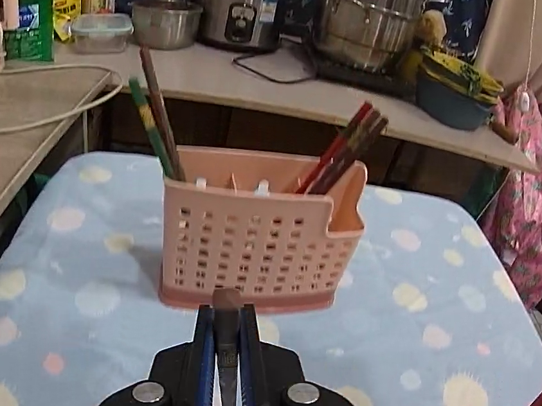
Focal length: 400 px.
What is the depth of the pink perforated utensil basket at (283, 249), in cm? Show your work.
Physical span ≈ 17.6 cm
Opposite edges: (164, 225), (360, 238)
Apparent span = sqrt((360 - 164)^2 + (238 - 225)^2) = 196 px
Depth = focal length * physical span / apparent span = 400 * 17.6 / 196 = 35.9 cm
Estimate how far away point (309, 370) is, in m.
0.34
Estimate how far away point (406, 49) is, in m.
0.89
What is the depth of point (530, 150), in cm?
90.2
